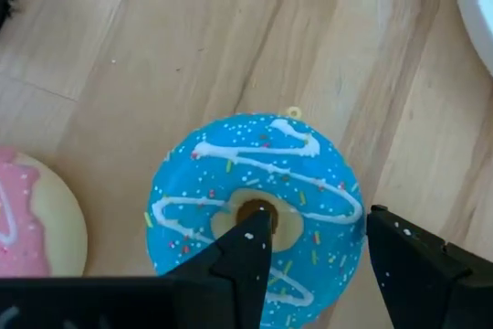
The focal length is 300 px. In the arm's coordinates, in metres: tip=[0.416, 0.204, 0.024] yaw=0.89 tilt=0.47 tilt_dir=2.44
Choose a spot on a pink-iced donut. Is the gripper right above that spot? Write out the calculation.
Pink-iced donut: at (26, 219)
Going straight down, the gripper lands at: (319, 215)
Error right in the picture ~ -0.100 m
Error up in the picture ~ -0.001 m
Picture right, in the arm's axes = (cos(yaw), sin(yaw)) = (cos(0.89), sin(0.89)) = (0.629, 0.777)
Picture up, in the arm's axes = (-sin(yaw), cos(yaw)) = (-0.777, 0.629)
Move = error right * picture right + error up * picture up = -0.100 * (0.629, 0.777) + (-0.001) * (-0.777, 0.629) = (-0.062, -0.078) m
Target = tip + move = (0.416, 0.204) + (-0.062, -0.078) = (0.354, 0.126) m
Length of the move = sqrt((-0.062)**2 + (-0.078)**2) = 0.100 m
Lined up (within 0.02 m)? 0.100 >= 0.02, so no
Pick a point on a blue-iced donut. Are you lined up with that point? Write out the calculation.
Blue-iced donut: at (257, 183)
Going straight down, the gripper lands at: (319, 215)
Error right in the picture ~ -0.022 m
Error up in the picture ~ 0.012 m
Picture right, in the arm's axes = (cos(yaw), sin(yaw)) = (cos(0.89), sin(0.89)) = (0.629, 0.777)
Picture up, in the arm's axes = (-sin(yaw), cos(yaw)) = (-0.777, 0.629)
Move = error right * picture right + error up * picture up = -0.022 * (0.629, 0.777) + 0.012 * (-0.777, 0.629) = (-0.023, -0.010) m
Target = tip + move = (0.416, 0.204) + (-0.023, -0.010) = (0.393, 0.194) m
Length of the move = sqrt((-0.023)**2 + (-0.010)**2) = 0.025 m
Lined up (within 0.02 m)? 0.025 >= 0.02, so no
